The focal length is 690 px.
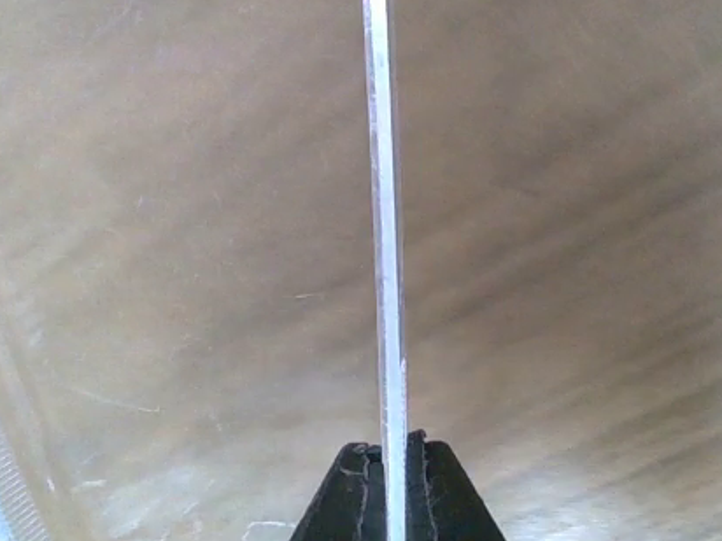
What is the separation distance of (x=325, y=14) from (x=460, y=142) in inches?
1.29

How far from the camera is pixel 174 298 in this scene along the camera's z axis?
137 millimetres

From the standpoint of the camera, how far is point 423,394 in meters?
0.12

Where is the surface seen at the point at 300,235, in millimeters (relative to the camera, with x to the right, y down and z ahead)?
(-11, -6, 125)

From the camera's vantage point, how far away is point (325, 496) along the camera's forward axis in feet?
0.25

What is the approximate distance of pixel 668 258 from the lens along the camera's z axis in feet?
0.34

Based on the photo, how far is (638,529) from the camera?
0.11 meters

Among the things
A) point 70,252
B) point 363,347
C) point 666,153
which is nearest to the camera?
point 666,153

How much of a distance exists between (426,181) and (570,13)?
3.5 cm

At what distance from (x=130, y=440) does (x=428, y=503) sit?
0.304ft

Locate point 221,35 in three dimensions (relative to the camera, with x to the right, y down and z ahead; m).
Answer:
(-0.025, -0.043, 0.125)

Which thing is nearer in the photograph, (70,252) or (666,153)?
(666,153)

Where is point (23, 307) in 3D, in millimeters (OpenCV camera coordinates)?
(-73, 8, 152)

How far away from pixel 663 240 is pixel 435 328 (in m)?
0.04

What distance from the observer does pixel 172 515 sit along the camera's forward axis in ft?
0.48

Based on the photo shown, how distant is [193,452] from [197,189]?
0.05 m

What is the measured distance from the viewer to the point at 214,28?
125 mm

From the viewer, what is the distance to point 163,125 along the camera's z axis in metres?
0.13

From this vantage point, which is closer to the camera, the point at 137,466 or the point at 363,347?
the point at 363,347

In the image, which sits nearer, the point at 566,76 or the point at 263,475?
the point at 566,76

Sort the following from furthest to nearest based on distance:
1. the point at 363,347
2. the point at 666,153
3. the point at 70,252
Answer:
the point at 70,252 → the point at 363,347 → the point at 666,153

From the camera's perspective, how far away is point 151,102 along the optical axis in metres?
0.13
